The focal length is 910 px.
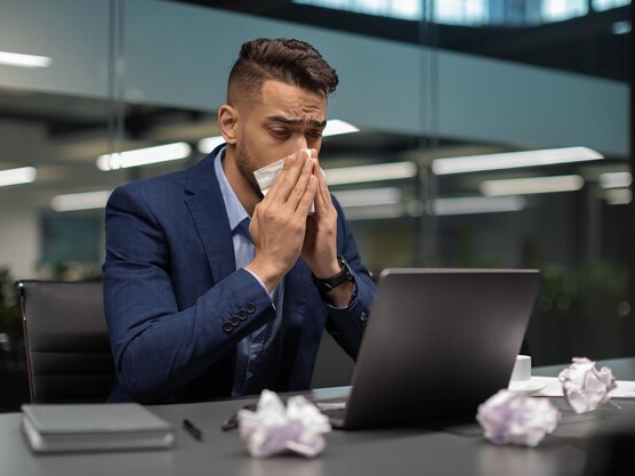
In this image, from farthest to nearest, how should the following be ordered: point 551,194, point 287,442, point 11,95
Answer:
point 551,194 > point 11,95 > point 287,442

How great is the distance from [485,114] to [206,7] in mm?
1667

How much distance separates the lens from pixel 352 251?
233cm

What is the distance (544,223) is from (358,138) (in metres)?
1.33

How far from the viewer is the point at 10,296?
3.54 meters

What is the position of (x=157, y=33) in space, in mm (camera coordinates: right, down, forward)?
(-685, -873, 3876)

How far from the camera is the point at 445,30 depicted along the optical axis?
4769 mm

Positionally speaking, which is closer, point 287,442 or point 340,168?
point 287,442

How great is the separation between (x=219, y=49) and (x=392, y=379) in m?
2.99

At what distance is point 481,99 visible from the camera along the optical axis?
4852 mm

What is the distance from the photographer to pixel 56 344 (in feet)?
6.55

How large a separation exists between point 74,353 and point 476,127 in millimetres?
3253

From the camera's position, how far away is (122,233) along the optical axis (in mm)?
1912

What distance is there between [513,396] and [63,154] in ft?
9.31

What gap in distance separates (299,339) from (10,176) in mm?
1957

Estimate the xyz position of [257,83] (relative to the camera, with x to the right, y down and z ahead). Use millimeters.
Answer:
(-136, -349, 2058)

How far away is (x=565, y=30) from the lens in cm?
518

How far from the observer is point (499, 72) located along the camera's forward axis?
4915 mm

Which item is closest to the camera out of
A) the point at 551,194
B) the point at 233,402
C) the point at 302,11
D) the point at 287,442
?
the point at 287,442

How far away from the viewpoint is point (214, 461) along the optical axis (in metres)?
1.13

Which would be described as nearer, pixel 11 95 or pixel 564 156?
pixel 11 95

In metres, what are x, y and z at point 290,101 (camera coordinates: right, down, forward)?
(-0.06, -0.30, 2.02)

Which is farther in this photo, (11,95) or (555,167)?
(555,167)
